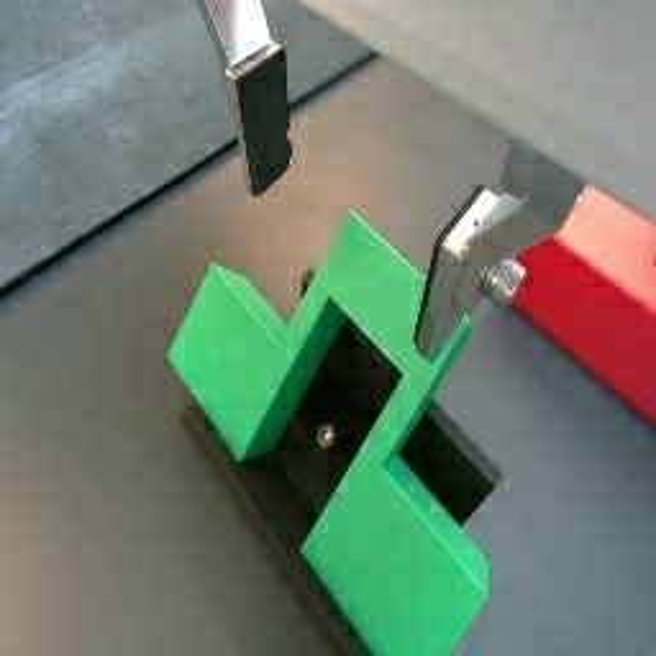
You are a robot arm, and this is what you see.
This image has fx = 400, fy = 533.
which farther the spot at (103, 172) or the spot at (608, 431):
spot at (103, 172)
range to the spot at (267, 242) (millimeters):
291
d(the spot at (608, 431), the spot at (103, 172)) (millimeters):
352
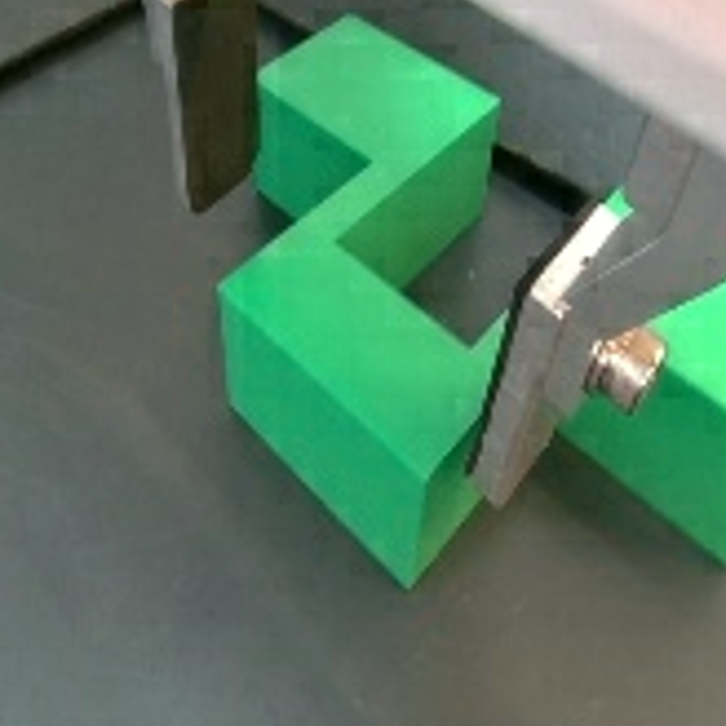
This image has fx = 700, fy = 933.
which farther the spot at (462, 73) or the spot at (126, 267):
spot at (462, 73)
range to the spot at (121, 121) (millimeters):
251
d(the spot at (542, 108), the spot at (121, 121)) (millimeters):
146
